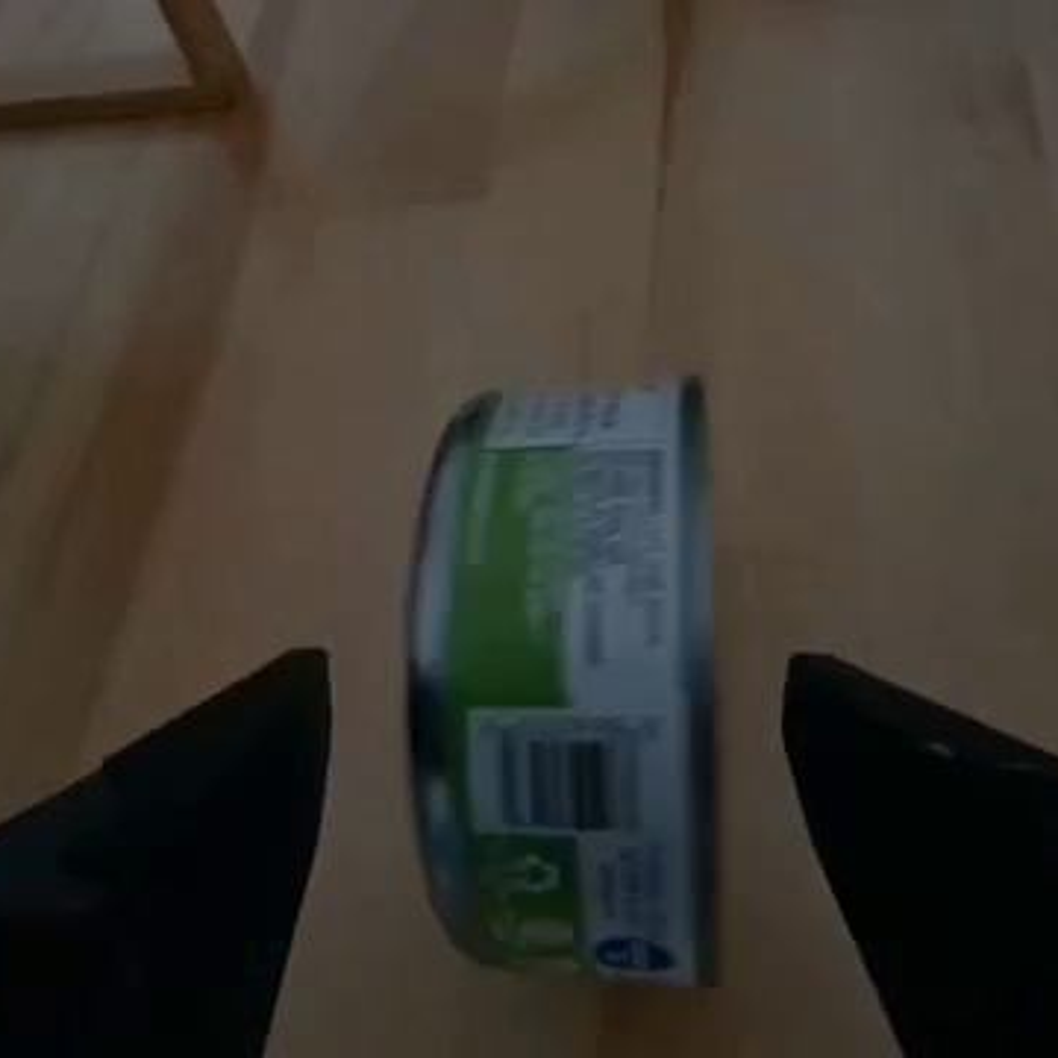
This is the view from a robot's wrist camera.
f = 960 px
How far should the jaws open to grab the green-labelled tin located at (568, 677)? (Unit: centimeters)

Looks like 3.2 cm.

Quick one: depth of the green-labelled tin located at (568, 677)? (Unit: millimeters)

About 100 mm from the camera.

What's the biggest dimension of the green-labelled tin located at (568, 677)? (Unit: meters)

0.069 m.

